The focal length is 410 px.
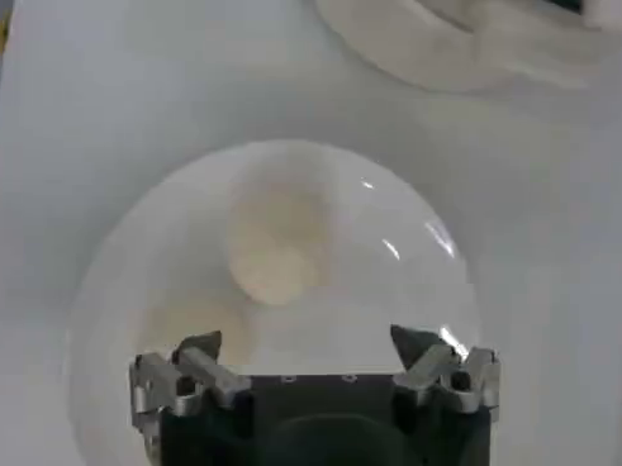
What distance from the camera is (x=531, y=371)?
1.286 feet

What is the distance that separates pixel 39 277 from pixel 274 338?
169 millimetres

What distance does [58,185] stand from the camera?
0.274 m

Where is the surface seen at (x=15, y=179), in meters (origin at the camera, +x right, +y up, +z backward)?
(-0.199, 0.036, -0.265)

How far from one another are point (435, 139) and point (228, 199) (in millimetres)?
192

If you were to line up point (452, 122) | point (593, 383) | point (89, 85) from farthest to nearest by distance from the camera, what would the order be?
1. point (593, 383)
2. point (452, 122)
3. point (89, 85)

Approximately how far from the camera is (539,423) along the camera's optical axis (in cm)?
39.4

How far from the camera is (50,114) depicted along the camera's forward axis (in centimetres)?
27.4

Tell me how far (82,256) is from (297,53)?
223mm

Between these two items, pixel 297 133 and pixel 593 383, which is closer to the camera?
pixel 297 133

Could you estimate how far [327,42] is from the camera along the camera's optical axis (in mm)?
339

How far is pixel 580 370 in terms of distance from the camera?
41.0 cm

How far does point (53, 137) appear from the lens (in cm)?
27.4

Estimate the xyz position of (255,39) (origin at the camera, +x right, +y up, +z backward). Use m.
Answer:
(-0.044, 0.150, -0.320)

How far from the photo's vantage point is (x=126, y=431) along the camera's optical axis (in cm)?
27.0

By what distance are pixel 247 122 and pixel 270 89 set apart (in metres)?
0.033

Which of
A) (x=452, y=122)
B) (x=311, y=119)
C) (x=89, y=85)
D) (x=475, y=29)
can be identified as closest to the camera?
(x=475, y=29)

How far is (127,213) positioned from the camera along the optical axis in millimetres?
263

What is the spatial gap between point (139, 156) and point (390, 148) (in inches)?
7.90

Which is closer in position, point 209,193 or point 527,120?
point 209,193

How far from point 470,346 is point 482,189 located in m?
0.139

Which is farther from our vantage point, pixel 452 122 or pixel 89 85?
pixel 452 122

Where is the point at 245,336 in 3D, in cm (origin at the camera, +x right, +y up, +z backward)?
(-5.0, -7.7, -30.5)
